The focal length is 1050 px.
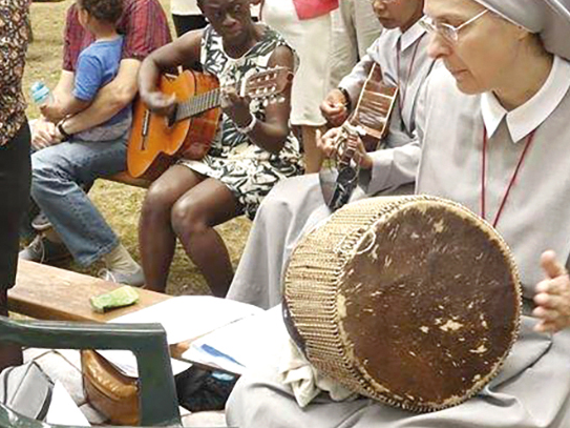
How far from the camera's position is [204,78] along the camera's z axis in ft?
15.8

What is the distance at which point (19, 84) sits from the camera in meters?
3.02

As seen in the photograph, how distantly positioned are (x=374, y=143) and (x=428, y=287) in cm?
151

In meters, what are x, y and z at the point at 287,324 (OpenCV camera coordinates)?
(0.00, 0.25, 2.37)

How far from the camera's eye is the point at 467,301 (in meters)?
2.22

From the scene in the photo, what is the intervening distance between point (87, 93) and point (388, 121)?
176cm

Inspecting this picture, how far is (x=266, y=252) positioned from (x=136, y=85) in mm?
1462

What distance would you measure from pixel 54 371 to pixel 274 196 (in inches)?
45.7

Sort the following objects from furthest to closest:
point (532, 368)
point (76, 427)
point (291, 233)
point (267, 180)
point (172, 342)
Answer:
point (267, 180) > point (291, 233) > point (172, 342) > point (532, 368) > point (76, 427)

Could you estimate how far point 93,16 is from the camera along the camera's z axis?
499 cm

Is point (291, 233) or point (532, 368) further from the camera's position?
point (291, 233)

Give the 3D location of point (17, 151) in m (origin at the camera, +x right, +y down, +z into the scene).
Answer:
(-0.81, -0.19, 3.12)

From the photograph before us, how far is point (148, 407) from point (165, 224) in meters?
2.13

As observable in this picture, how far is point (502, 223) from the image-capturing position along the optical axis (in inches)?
98.5

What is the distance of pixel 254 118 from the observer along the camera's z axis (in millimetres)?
4479

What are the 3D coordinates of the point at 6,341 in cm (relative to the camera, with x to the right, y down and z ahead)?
(-67, 31, 250)

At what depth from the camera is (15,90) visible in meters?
3.04

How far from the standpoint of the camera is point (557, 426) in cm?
229

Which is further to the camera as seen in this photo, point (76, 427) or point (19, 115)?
point (19, 115)

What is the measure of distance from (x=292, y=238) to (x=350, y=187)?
0.36m

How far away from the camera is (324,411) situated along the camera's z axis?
2.33 meters

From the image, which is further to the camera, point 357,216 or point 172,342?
point 172,342

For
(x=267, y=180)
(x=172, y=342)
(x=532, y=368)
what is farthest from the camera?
(x=267, y=180)
